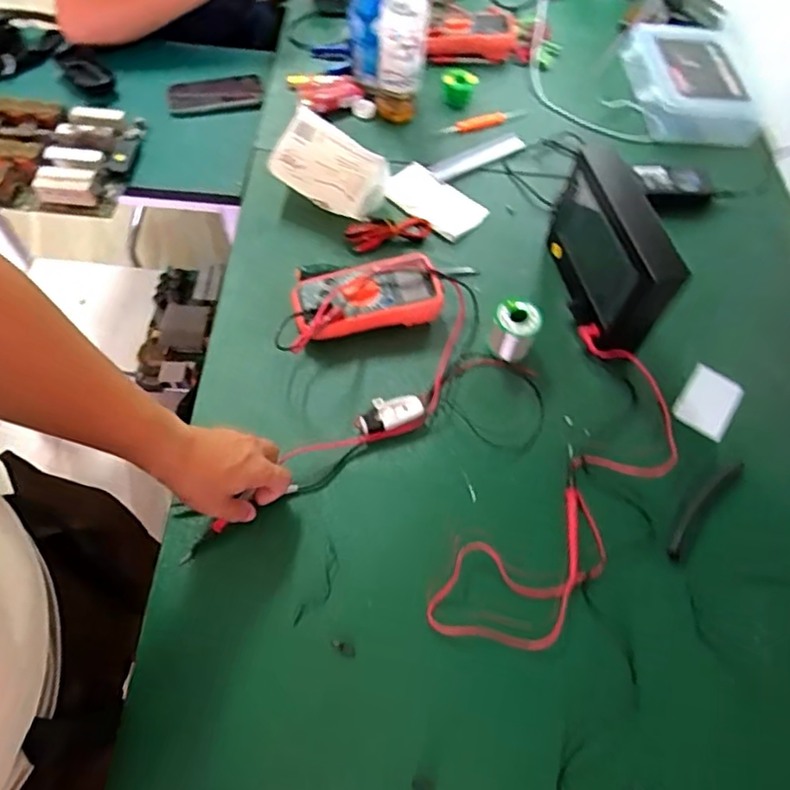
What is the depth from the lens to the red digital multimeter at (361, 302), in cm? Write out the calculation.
Edge pixels: (294, 314), (441, 284)
Real size across the line of sight ~ 18.2 cm
Size in the image = sqrt((441 - 294)**2 + (314 - 284)**2) = 150 px
Focal length ~ 610 px
Distance from the camera = focal length * real size / size in the image = 610 * 18.2 / 150 = 74.0 cm
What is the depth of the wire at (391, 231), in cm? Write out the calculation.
Edge pixels: (346, 241), (430, 224)
Real size across the line of sight ~ 11.3 cm
Size in the image = sqrt((430 - 346)**2 + (241 - 224)**2) = 86 px
Distance from the camera = focal length * real size / size in the image = 610 * 11.3 / 86 = 80.2 cm
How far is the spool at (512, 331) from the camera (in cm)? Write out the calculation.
Edge pixels: (515, 300), (515, 363)
Real size across the line of sight ~ 7.3 cm
Size in the image = 363 - 300 = 63 px
Distance from the camera = focal length * real size / size in the image = 610 * 7.3 / 63 = 70.7 cm
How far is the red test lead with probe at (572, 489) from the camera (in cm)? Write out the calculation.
Edge pixels: (638, 357), (485, 639)
Real size across the line of sight ~ 33.4 cm
Size in the image = sqrt((638 - 485)**2 + (639 - 357)**2) = 321 px
Distance from the camera = focal length * real size / size in the image = 610 * 33.4 / 321 = 63.5 cm
